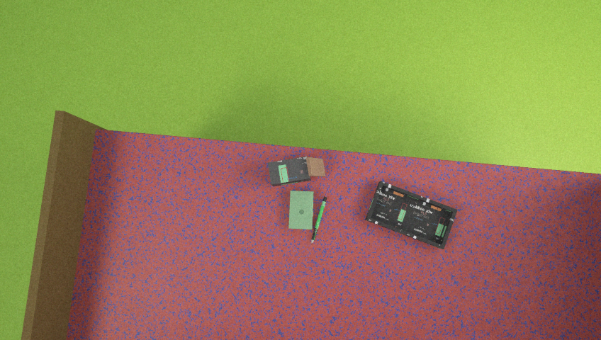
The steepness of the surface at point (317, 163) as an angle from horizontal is 66°.
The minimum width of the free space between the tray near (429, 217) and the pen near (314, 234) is 10.4 cm.
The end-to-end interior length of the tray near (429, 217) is 17.8 cm.
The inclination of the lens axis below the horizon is 84°.
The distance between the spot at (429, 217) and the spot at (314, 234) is 28.2 cm.
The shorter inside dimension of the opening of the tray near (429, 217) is 8.4 cm.
